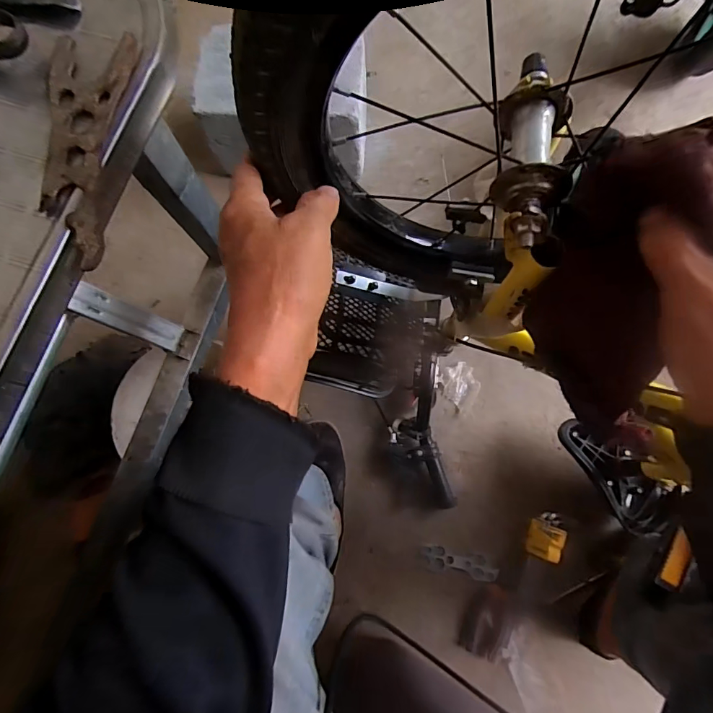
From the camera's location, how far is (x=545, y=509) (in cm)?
71.1

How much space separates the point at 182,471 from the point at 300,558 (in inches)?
5.72

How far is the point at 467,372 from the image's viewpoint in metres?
0.75

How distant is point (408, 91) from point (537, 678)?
108.6 centimetres

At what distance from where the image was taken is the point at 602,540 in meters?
0.67

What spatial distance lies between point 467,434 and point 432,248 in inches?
18.41

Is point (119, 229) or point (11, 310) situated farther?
point (119, 229)

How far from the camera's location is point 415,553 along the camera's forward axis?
0.70 meters

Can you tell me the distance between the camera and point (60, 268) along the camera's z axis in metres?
0.23

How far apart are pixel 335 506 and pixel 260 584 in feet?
1.43

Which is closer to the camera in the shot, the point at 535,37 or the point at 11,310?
the point at 11,310

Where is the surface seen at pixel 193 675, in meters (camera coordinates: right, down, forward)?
(-0.072, 0.140, 0.187)

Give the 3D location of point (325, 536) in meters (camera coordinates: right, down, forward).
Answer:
(-0.040, 0.235, 0.556)

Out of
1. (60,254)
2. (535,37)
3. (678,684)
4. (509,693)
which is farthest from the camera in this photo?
(535,37)

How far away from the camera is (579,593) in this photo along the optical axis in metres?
0.67

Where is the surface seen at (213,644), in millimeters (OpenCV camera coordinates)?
(-65, 132, 194)

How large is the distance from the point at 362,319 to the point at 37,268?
0.969ft

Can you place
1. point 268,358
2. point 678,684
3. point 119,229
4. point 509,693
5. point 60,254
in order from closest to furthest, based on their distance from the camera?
point 268,358 < point 60,254 < point 678,684 < point 509,693 < point 119,229

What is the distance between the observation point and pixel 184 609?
0.19 metres

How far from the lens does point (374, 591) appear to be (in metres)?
0.70

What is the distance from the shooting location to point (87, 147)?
24.1 cm

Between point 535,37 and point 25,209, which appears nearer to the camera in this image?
point 25,209

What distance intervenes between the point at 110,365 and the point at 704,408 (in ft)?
2.82
